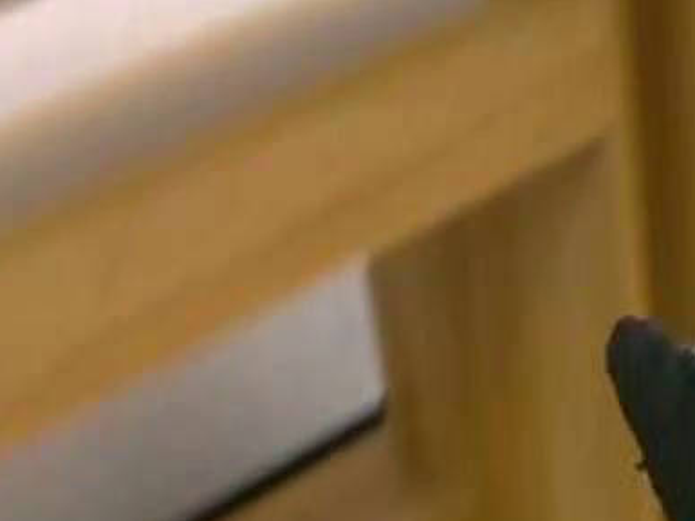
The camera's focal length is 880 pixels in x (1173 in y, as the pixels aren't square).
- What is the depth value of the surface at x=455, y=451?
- 849 millimetres
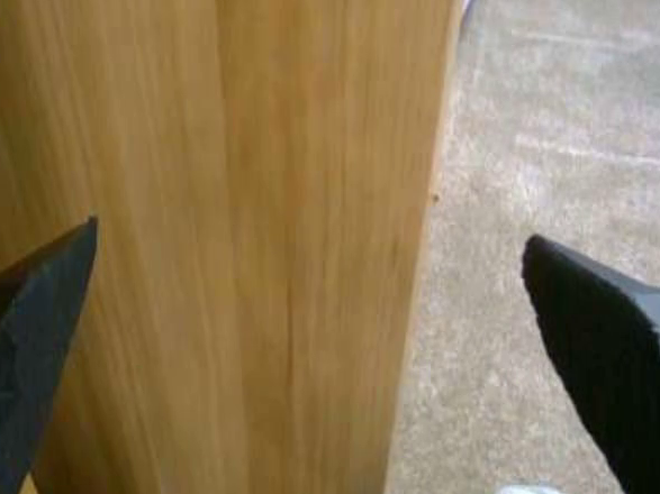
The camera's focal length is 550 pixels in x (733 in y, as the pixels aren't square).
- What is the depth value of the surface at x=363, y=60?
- 211 millimetres
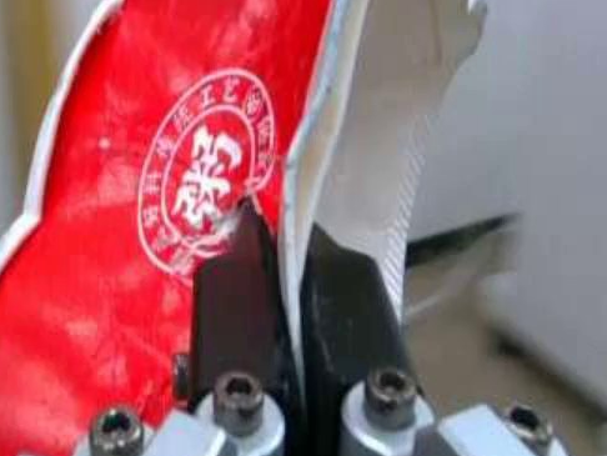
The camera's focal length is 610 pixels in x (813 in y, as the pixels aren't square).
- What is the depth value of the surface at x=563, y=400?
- 1074 millimetres
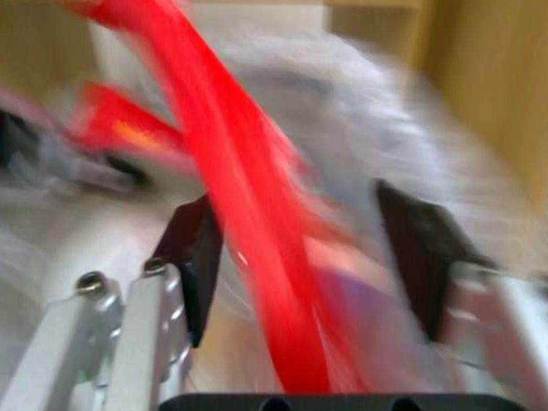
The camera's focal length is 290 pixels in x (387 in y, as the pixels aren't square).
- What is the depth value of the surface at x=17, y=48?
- 372 millimetres
